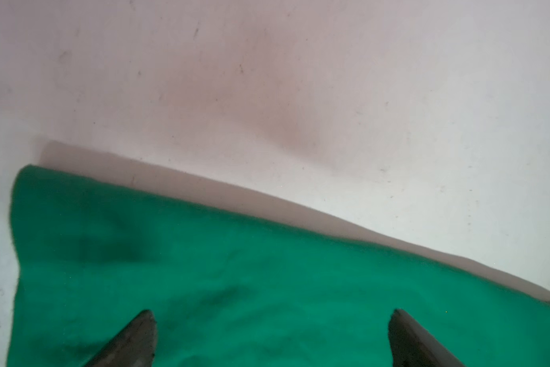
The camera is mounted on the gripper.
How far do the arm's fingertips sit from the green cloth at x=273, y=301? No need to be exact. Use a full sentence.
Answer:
The distance separating the green cloth from the fingertips is 5 cm.
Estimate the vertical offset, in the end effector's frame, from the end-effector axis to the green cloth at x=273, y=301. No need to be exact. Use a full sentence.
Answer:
The TCP, moving up or down in the gripper's frame to center on the green cloth at x=273, y=301, needs to go 3 cm down.
